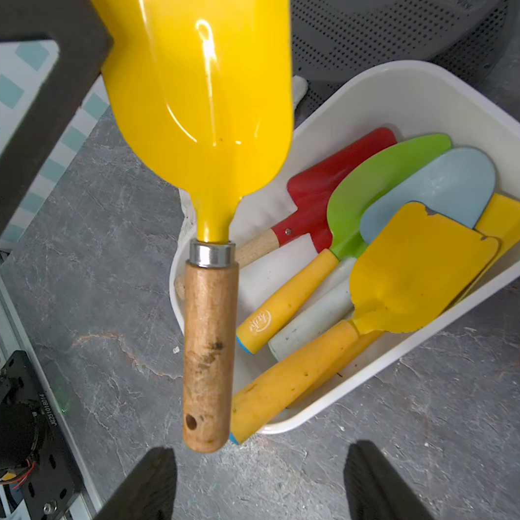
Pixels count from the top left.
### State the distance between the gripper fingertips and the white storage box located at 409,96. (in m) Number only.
0.247

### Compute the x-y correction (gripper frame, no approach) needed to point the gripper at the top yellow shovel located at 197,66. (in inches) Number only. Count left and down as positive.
0.8, -3.9

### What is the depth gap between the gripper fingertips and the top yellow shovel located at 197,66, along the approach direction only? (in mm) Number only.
60

